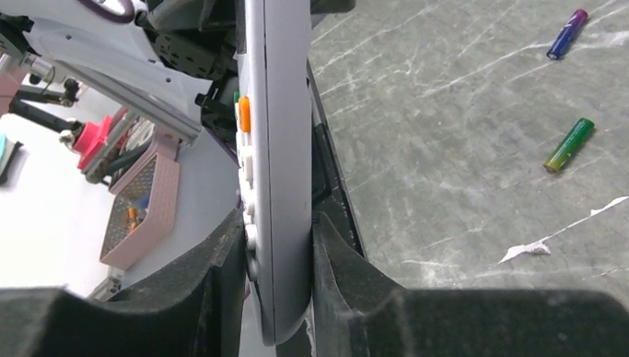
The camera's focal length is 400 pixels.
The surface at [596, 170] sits 28 cm from the camera.
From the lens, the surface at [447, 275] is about 32 cm away.
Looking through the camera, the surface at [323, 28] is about 65 cm away.
